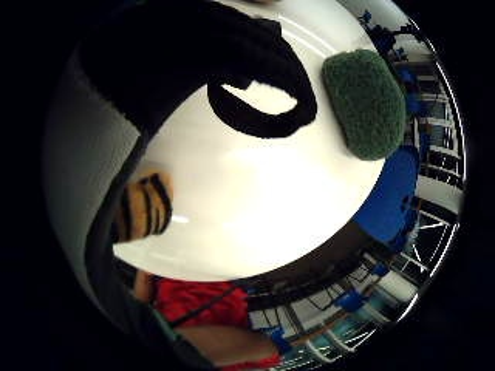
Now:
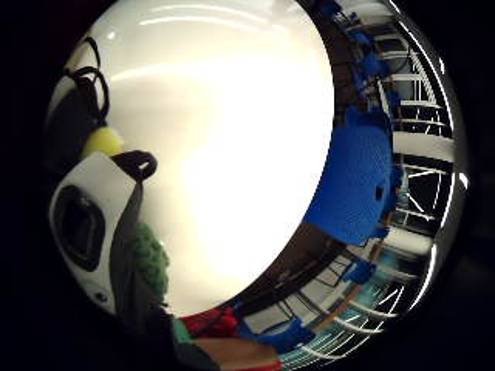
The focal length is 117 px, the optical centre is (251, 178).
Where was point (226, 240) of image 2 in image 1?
[354, 173]
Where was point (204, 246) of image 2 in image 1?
[347, 170]
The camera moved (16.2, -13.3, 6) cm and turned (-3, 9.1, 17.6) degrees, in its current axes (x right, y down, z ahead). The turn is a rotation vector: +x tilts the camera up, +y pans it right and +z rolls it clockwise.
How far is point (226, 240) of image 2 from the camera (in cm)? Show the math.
In image 1: (354, 173)
Lens distortion: too large to triangulate
Depth by eye: about 11.8 cm
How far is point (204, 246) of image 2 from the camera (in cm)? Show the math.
In image 1: (347, 170)
Lens distortion: too large to triangulate
Depth by eye: about 10.7 cm
